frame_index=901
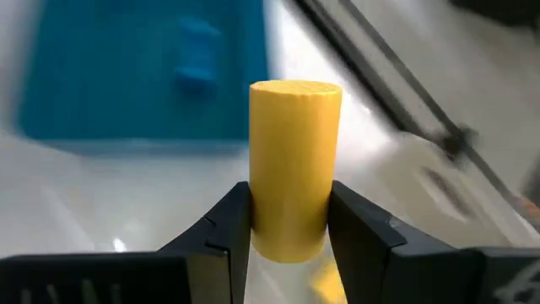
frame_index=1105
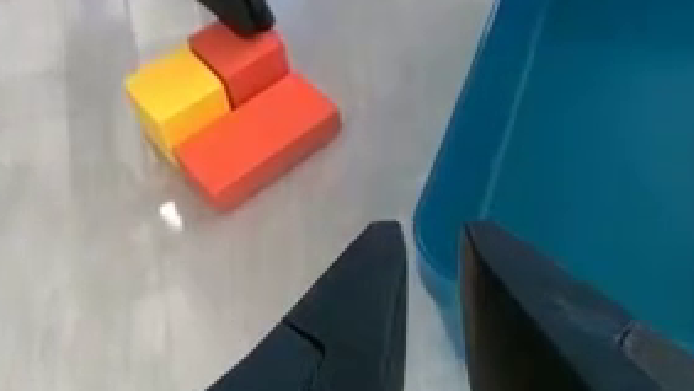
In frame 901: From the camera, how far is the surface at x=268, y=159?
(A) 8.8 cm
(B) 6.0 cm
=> A
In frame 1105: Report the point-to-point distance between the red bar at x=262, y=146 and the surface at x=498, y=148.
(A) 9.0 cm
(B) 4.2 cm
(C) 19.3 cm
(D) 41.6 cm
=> A
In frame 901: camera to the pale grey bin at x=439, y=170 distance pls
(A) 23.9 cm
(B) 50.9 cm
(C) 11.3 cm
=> A
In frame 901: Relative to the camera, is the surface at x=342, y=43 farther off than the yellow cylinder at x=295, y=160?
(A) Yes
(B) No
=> A
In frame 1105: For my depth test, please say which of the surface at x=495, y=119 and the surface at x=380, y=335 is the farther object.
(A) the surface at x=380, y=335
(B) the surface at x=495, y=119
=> B
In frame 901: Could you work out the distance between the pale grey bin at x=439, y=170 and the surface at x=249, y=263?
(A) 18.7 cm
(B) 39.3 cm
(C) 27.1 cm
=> A
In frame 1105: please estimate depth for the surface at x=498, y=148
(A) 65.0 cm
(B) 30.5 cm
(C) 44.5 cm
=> B
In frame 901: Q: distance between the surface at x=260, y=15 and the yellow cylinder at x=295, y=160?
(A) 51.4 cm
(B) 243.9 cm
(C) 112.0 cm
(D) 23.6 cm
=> D
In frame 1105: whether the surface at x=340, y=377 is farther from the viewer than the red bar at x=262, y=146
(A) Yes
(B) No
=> B
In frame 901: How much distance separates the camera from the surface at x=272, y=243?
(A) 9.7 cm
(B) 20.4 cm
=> A
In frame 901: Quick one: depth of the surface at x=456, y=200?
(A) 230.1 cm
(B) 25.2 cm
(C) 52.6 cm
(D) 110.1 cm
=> B
